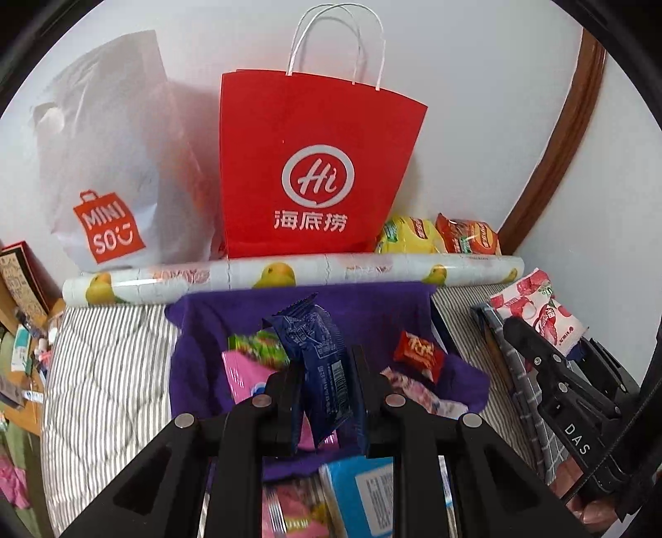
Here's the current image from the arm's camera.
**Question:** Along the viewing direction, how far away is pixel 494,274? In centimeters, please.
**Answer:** Its depth is about 42.8 cm.

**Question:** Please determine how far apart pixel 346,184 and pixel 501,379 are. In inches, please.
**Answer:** Best guess: 14.7 in.

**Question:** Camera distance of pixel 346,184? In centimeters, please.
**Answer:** Maybe 28.7 cm.

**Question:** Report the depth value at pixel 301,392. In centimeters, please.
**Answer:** Estimated at 8.5 cm.

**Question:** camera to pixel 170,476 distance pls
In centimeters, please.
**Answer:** Estimated at 4.0 cm.

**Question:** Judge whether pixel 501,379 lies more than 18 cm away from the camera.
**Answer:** yep

